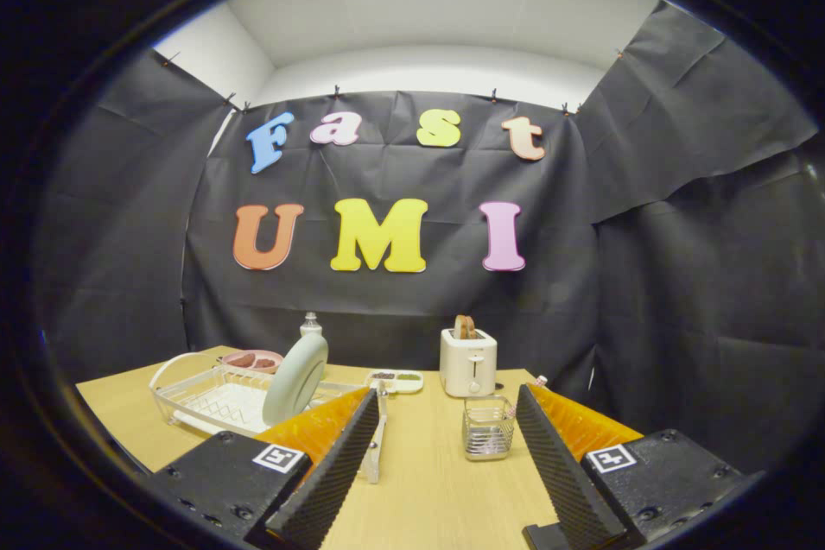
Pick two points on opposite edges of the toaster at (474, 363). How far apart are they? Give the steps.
True size ≈ 13.4 cm
Endpoints: (440, 363), (496, 363)
Size in pixels = 496 − 440 = 56 px
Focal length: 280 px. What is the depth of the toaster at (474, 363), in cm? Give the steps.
Distance = focal length × true size ÷ size in pixels = 280 × 13.4 ÷ 56 = 67.0 cm
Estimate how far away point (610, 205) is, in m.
0.92
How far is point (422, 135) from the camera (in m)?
0.99
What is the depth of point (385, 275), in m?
0.94
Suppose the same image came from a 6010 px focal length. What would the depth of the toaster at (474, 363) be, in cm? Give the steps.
Distance = focal length × true size ÷ size in pixels = 6010 × 13.4 ÷ 56 = 1438.1 cm
